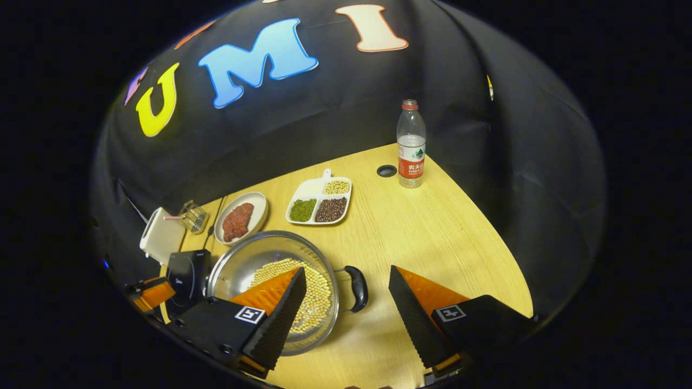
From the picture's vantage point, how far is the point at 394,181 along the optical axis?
43.8 cm

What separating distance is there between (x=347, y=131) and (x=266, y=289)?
0.55 meters

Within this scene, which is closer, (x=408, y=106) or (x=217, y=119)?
(x=408, y=106)

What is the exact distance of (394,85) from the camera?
1.384 feet

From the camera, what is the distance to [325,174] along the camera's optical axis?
0.49 metres

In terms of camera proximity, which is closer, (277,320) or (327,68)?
(277,320)

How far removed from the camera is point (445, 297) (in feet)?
0.26

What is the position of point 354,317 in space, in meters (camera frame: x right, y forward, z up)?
(0.013, 0.221, -0.219)

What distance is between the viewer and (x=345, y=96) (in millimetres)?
442

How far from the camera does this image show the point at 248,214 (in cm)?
46.2

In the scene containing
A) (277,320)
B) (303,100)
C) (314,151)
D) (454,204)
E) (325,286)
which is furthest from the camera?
(314,151)

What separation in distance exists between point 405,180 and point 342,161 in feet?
0.83

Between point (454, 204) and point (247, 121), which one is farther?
point (247, 121)

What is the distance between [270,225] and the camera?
0.43 metres

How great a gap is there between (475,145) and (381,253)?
0.62 metres

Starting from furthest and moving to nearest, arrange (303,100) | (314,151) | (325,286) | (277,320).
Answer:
(314,151) > (303,100) > (325,286) > (277,320)

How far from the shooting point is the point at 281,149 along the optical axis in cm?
53.9

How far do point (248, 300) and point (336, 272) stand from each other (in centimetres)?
23.3

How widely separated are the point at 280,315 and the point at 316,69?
1.899 feet

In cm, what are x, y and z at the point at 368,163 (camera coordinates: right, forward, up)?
(6.6, 52.5, 12.3)

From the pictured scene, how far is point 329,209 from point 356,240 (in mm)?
110

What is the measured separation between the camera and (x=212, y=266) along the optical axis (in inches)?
13.75

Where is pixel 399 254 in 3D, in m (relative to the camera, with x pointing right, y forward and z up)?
(0.094, 0.290, -0.115)
